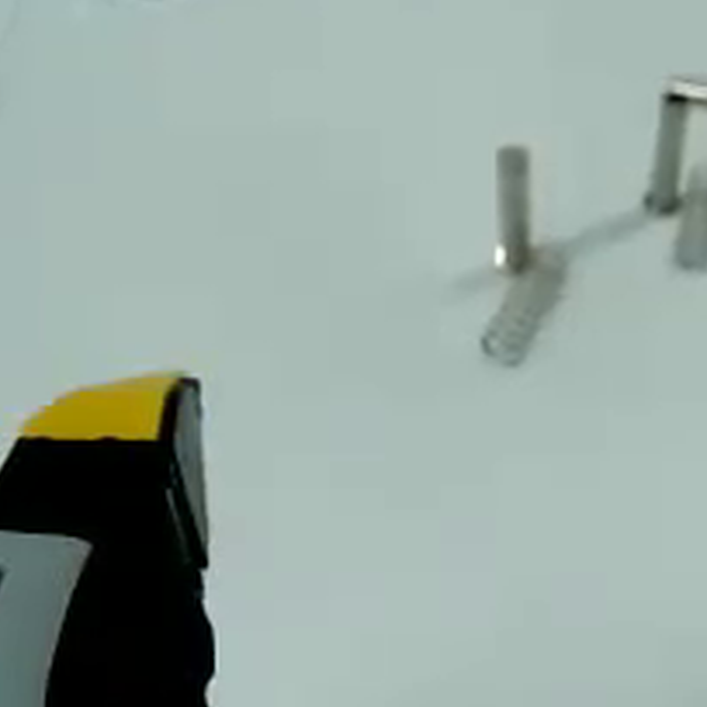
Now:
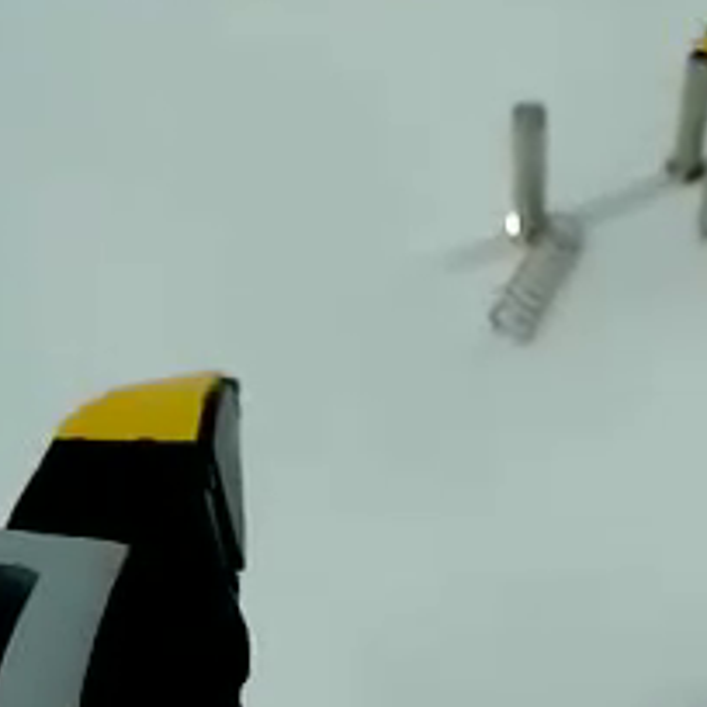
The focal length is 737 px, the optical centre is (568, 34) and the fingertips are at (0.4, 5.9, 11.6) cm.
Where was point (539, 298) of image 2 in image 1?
[527, 325]
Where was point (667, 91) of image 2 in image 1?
[643, 129]
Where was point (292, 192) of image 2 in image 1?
[290, 228]
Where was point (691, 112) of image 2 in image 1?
[666, 149]
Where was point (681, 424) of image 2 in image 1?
[662, 440]
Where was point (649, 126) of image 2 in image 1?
[628, 162]
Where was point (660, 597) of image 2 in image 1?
[646, 599]
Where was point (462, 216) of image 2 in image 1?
[452, 249]
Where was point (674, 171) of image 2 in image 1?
[651, 205]
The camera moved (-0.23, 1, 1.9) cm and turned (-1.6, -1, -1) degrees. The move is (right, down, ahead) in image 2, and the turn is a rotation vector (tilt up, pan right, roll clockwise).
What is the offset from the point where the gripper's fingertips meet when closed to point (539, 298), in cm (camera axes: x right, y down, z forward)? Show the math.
Same point in image 1: (527, 325)
Lens distortion: too large to triangulate
Depth ≈ 24.7 cm
Right of the camera ≈ -1.0 cm
Down from the camera ≈ 9.3 cm
From the fingertips = (right, down, depth) - fingertips = (-1.0, 9.3, 24.7) - (0.4, 5.9, 11.6) = (-1.4, 3.4, 13.1) cm
Between the fingers? no
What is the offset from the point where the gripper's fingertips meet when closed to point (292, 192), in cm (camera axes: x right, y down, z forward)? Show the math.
Same point in image 1: (290, 228)
Lens distortion: too large to triangulate
Depth ≈ 28.5 cm
Right of the camera ≈ -11.4 cm
Down from the camera ≈ 6.5 cm
From the fingertips = (right, down, depth) - fingertips = (-11.4, 6.5, 28.5) - (0.4, 5.9, 11.6) = (-11.8, 0.6, 16.9) cm
Between the fingers? no
